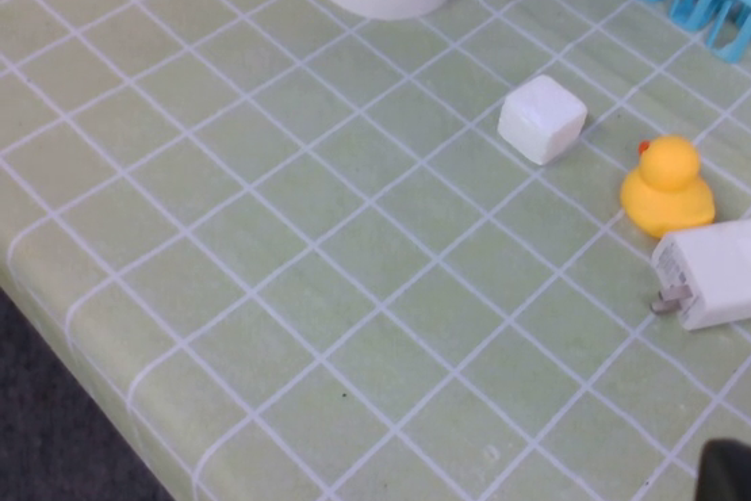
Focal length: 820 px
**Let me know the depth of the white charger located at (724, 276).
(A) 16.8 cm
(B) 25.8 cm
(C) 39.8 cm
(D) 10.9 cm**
C

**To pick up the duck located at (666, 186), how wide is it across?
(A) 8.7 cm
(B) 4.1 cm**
B

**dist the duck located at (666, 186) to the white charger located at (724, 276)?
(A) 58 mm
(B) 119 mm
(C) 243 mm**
A

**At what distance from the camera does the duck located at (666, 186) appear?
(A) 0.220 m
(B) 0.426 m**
B

